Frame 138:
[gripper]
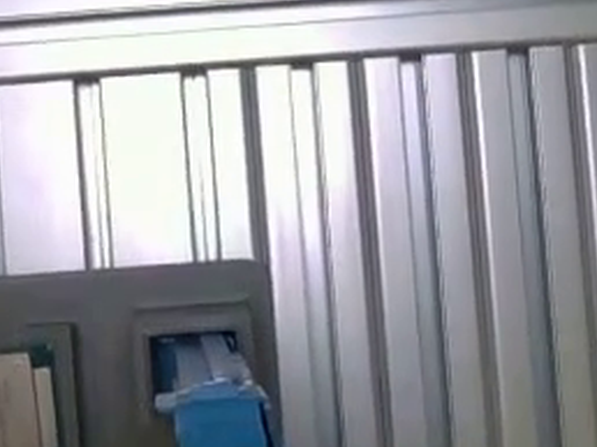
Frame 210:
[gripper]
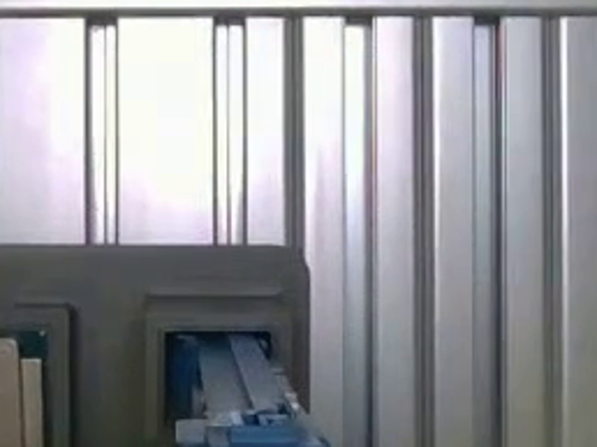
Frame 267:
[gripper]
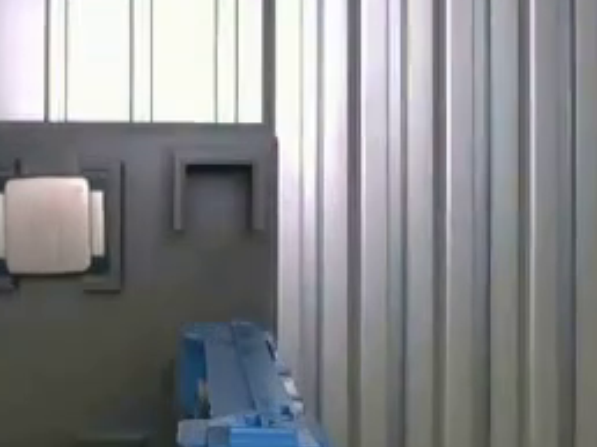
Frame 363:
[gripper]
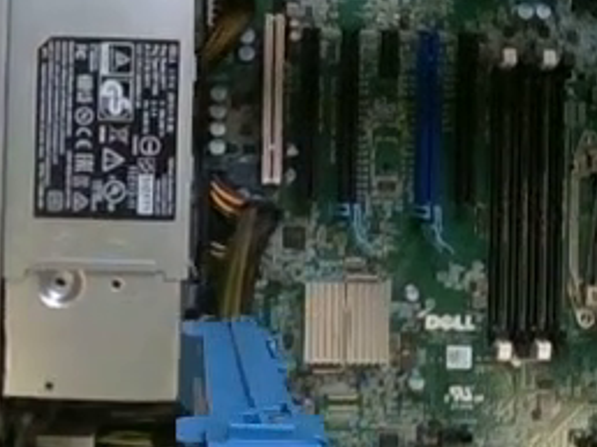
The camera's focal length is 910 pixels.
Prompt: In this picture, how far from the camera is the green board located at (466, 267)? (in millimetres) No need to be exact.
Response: 489

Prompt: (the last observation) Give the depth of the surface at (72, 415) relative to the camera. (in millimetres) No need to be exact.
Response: 387

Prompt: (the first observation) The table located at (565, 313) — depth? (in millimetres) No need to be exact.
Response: 345

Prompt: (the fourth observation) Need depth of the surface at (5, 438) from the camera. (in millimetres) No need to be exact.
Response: 333

